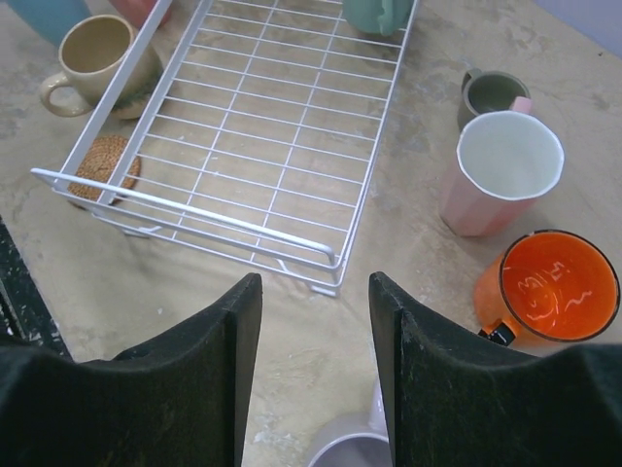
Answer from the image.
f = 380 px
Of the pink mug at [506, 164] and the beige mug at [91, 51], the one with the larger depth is the beige mug.
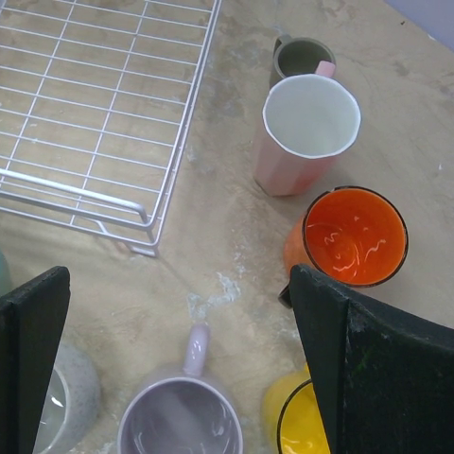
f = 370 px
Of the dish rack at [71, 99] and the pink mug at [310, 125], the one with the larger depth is the dish rack.
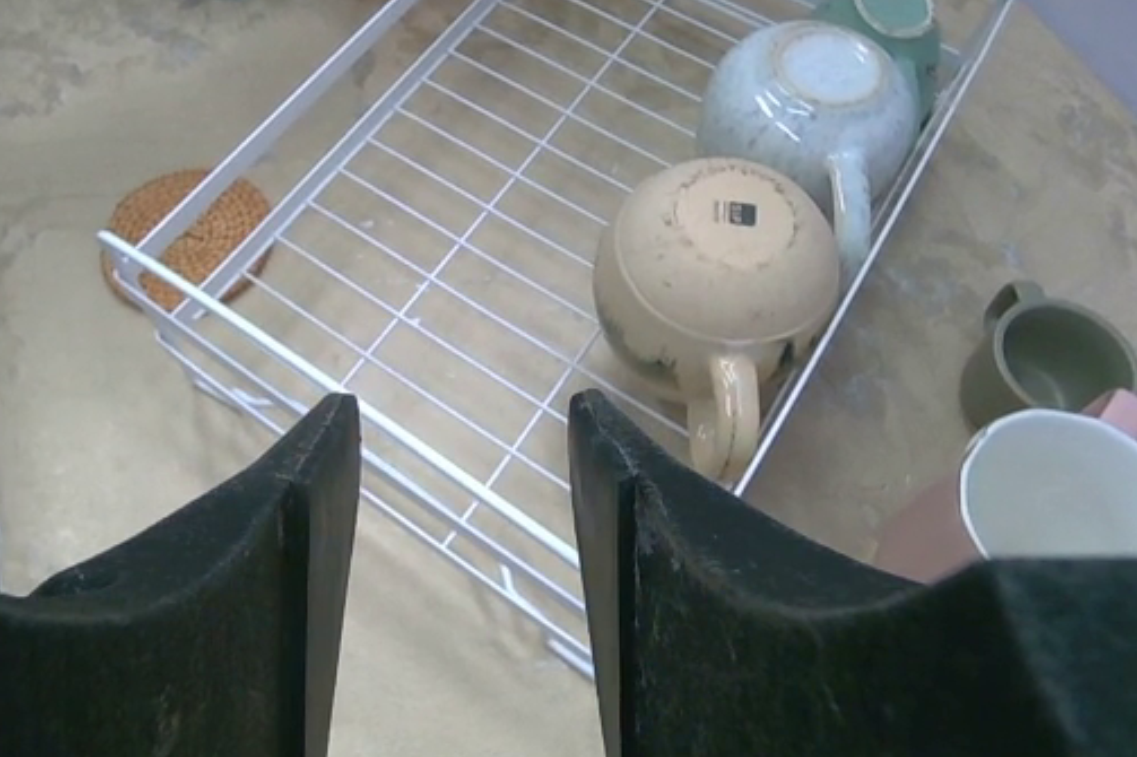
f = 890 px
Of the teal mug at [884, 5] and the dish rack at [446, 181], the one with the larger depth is the dish rack.
